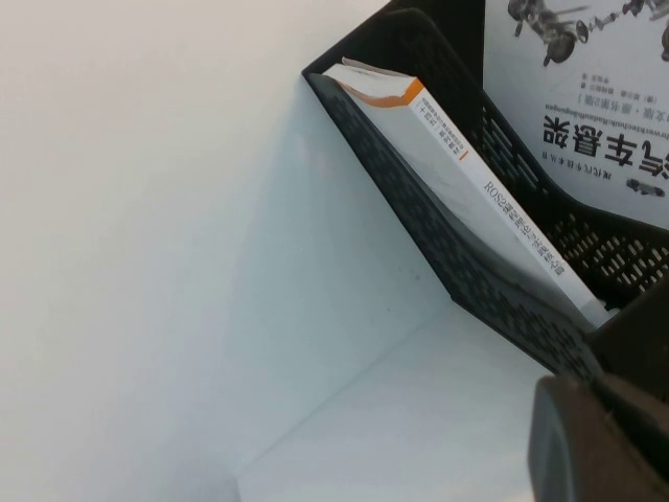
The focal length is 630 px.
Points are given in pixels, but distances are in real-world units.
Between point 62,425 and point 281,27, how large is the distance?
14.62 inches

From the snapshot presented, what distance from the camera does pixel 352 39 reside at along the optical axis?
51.8 cm

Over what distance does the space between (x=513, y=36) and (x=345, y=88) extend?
0.168m

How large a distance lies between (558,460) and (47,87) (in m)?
0.460

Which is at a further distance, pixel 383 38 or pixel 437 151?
pixel 383 38

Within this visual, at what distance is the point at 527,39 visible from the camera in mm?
494

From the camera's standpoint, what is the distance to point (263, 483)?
1.879 ft

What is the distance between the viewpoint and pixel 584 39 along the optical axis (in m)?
0.444

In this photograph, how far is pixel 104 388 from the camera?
53.1cm

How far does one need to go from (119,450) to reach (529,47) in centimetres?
47.6

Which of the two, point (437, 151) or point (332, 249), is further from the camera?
point (332, 249)

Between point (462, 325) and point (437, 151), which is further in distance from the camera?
point (462, 325)

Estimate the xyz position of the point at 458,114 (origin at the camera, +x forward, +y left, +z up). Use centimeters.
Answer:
(52.4, -10.6, 12.1)

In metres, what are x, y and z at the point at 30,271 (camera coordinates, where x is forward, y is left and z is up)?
(0.486, 0.229, -0.008)

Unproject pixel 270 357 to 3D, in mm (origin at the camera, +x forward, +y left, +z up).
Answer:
(577, 55, -88)

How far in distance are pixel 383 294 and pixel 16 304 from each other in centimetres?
31.3

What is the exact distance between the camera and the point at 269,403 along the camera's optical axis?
23.19 inches

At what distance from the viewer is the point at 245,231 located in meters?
0.538

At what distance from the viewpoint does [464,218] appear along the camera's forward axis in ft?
1.438

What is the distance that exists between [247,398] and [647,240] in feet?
1.168

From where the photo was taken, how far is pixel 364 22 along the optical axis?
520mm
